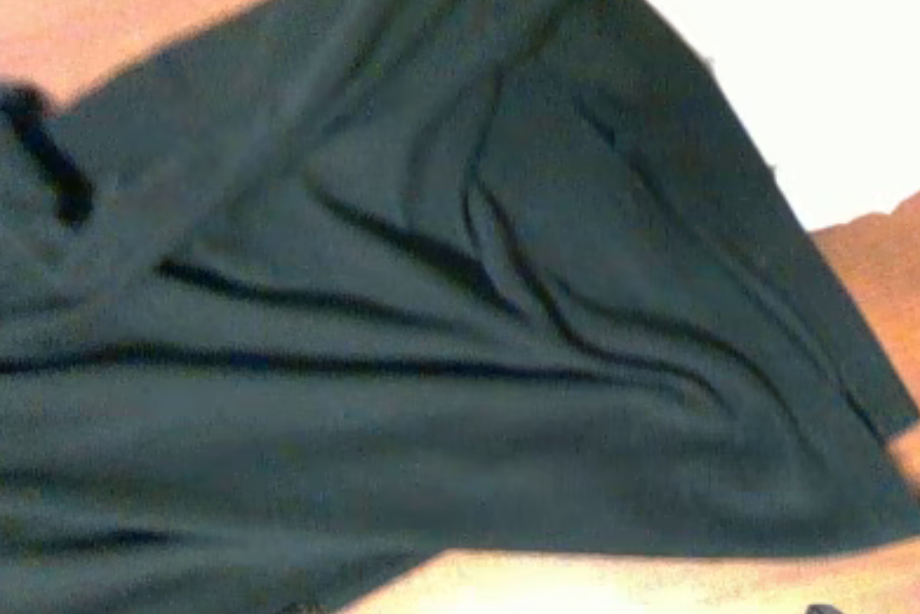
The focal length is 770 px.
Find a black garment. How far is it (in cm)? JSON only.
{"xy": [389, 295], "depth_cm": 34.6}
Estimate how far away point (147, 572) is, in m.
0.35
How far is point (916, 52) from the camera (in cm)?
30.7
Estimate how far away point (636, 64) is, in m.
0.34
